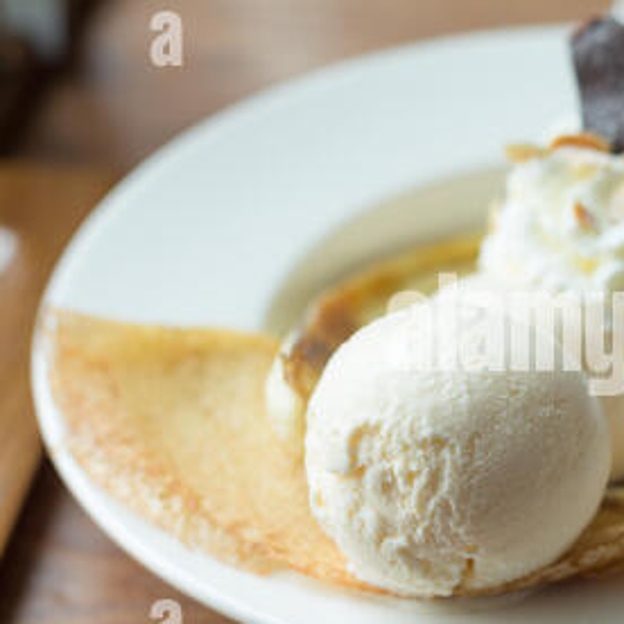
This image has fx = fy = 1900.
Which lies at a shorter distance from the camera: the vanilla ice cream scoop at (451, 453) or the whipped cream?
Pretty sure it's the vanilla ice cream scoop.
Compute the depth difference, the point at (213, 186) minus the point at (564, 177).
The point at (213, 186) is 5.8 cm farther back.
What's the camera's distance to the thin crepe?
It's about 35.0 cm away.
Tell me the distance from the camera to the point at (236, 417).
It's roughly 36.5 cm from the lens.
